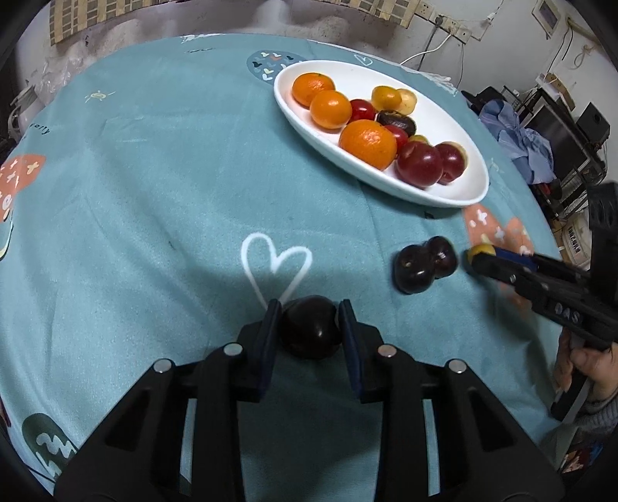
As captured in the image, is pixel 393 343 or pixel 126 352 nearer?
pixel 126 352

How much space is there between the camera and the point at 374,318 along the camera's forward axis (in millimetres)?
134

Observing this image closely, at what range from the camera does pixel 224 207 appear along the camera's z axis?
14.5 cm

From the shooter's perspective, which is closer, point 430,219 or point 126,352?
point 126,352

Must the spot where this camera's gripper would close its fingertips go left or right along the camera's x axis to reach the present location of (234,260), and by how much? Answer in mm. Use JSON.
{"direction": "left", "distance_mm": 42}

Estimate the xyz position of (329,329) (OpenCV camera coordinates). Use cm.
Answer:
(1.0, 3.9, 10.6)

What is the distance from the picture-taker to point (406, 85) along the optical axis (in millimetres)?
272

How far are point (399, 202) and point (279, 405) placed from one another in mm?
169

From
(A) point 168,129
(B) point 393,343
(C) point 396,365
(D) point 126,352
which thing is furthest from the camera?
(A) point 168,129

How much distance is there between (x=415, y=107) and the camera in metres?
0.274

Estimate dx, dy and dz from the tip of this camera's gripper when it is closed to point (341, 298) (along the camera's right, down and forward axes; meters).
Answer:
(0.019, -0.004, 0.005)

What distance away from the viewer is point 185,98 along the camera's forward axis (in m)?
0.189

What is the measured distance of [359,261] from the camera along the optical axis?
0.150m

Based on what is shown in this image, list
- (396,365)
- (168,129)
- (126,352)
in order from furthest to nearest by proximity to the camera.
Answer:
(168,129), (126,352), (396,365)

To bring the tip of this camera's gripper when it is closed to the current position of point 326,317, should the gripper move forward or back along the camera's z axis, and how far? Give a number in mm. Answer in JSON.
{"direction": "back", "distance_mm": 22}

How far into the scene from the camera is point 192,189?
14.5cm

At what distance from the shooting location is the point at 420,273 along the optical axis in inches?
5.24

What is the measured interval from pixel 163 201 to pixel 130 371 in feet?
0.352

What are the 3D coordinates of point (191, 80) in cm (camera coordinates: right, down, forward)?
(-13.9, -19.5, 20.4)

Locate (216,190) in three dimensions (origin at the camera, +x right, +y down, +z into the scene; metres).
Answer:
(-0.063, -0.037, 0.149)

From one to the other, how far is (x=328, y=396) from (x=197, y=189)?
0.494 feet

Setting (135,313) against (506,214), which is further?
(506,214)

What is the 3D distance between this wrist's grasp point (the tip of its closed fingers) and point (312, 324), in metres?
0.026

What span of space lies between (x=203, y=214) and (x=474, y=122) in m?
0.505

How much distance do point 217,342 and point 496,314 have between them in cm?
22.3

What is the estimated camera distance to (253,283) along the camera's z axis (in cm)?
12.8

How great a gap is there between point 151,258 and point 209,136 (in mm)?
112
